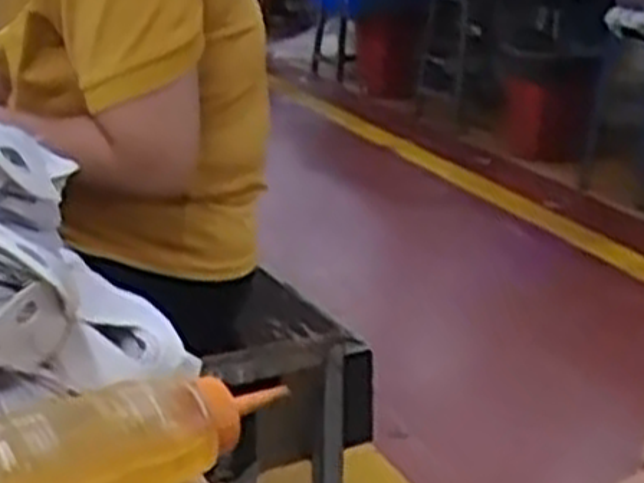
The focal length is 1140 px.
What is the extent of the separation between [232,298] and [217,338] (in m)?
0.049

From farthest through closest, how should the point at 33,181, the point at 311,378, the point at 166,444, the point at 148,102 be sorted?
the point at 311,378, the point at 148,102, the point at 33,181, the point at 166,444

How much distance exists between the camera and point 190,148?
102.1cm

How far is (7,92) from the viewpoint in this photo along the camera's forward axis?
120.6cm

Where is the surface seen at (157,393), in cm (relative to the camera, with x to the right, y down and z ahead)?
(-7.1, 6.6, 49.0)

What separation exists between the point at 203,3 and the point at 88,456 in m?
0.647

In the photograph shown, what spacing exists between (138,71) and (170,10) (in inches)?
2.39

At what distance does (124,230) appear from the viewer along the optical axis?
1.031 meters

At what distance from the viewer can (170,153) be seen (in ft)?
3.254

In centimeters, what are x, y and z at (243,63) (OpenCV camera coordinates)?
(-7.7, -17.5, 112.7)

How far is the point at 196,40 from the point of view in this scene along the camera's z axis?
1020mm

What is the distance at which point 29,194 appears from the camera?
20.78 inches

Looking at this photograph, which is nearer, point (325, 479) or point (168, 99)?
point (168, 99)

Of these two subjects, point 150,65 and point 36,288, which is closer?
point 36,288

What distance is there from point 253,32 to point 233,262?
0.779ft

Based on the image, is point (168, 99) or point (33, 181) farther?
point (168, 99)

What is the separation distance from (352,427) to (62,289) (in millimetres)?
879

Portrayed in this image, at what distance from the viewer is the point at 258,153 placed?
1.192m

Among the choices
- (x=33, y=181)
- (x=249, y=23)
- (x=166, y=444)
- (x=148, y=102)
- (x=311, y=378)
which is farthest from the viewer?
(x=311, y=378)

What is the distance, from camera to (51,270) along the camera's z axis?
1.648 ft

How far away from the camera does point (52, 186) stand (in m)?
0.538

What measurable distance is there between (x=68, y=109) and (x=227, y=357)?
12.68 inches

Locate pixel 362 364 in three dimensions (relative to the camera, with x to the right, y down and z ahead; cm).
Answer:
(4.7, 14.3, 133.0)
